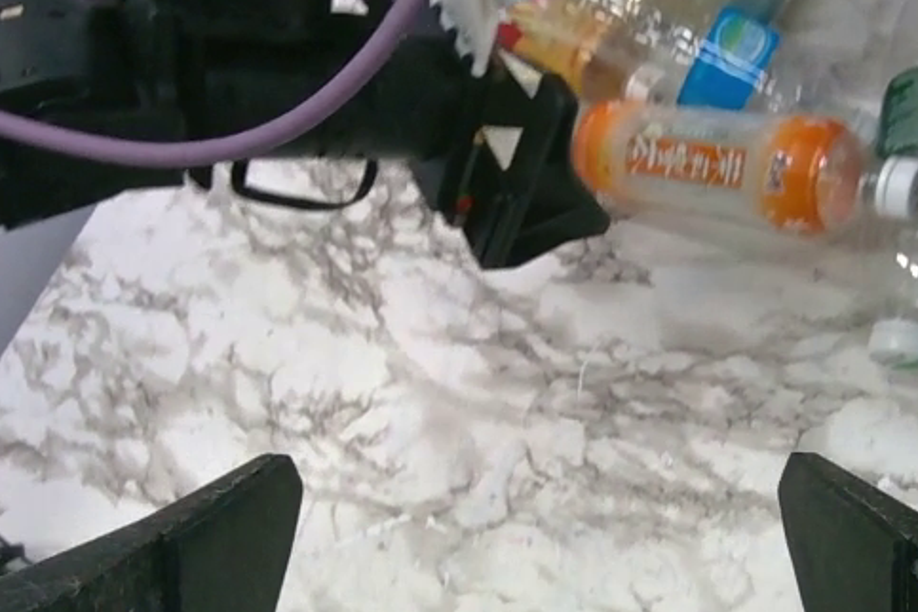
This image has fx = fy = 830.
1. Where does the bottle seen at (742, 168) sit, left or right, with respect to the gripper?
Right, no doubt.
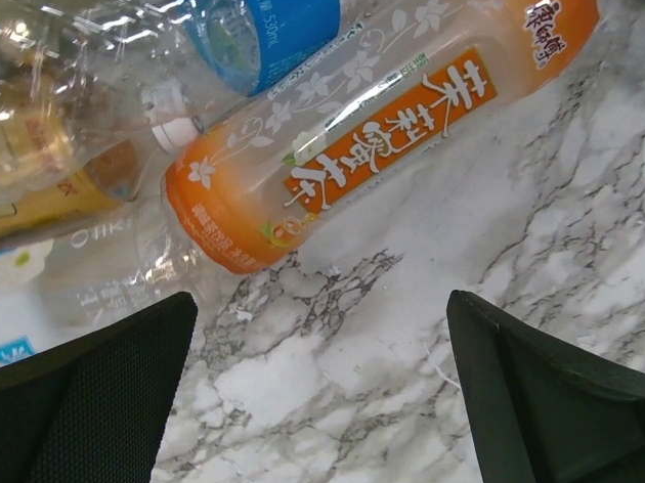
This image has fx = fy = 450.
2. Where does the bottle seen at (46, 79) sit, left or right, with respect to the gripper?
Left, no doubt.
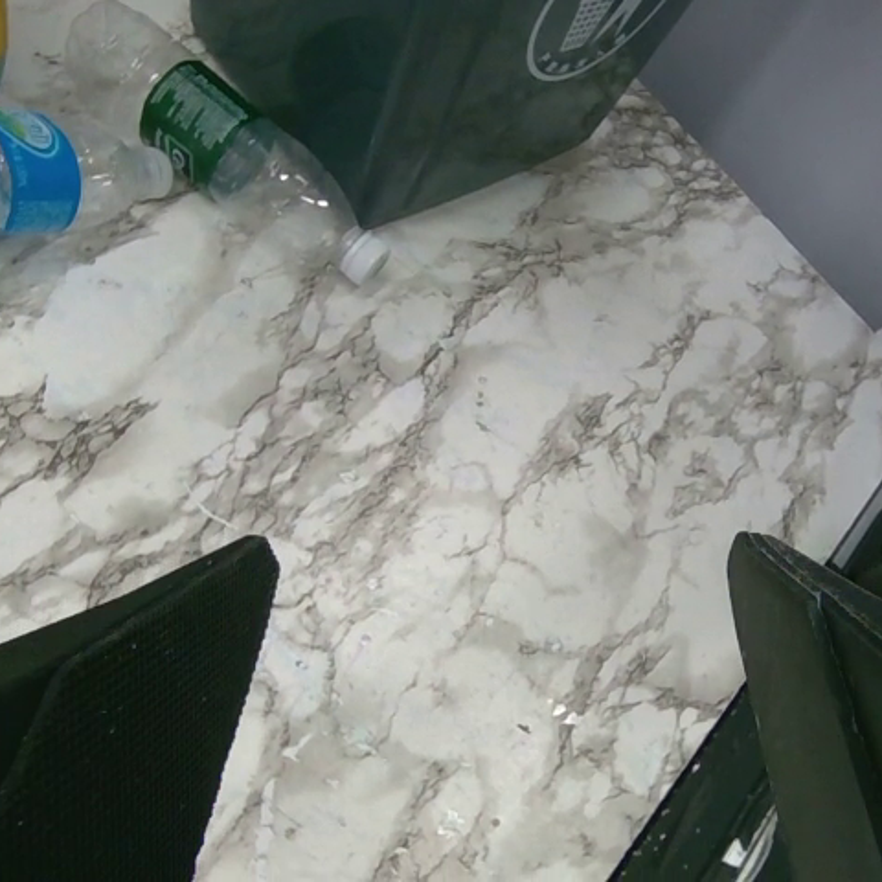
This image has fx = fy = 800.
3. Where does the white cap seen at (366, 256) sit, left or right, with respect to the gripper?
Left, no doubt.
